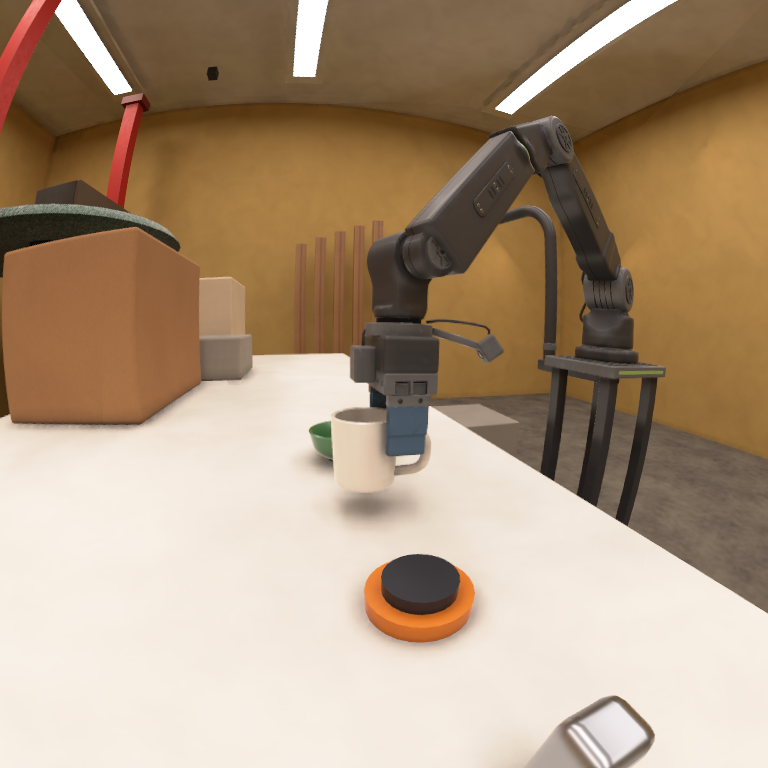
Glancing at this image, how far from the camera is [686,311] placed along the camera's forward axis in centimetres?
288.5

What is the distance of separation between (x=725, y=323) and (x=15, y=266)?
4.712m

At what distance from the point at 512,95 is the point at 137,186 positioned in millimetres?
4752

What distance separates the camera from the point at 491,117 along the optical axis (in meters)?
3.871

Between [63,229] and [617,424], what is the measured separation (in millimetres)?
5187

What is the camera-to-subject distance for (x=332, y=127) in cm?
380.1

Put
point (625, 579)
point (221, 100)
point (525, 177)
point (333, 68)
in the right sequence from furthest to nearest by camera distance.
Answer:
point (221, 100), point (333, 68), point (525, 177), point (625, 579)

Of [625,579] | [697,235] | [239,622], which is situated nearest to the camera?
[239,622]

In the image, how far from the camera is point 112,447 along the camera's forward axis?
49.8 centimetres

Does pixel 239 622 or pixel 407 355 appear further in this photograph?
pixel 407 355

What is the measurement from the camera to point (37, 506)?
273 mm

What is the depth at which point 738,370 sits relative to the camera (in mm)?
2286

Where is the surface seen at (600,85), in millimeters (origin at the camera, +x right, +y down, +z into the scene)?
(2523, -3478, 2591)

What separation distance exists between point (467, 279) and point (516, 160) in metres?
4.489

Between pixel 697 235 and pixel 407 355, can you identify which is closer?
pixel 407 355

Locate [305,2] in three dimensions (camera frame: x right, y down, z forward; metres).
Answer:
(-0.665, -3.230, 1.737)

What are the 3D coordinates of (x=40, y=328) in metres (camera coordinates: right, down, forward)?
(-0.765, -0.124, 0.531)

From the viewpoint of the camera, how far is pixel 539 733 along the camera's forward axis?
0.111 meters

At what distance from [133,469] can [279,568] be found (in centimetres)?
32.3

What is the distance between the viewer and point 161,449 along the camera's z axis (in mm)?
516

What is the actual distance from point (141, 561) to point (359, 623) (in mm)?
202

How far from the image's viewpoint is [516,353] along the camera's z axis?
4.949 m

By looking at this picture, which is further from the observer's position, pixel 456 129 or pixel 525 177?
pixel 456 129
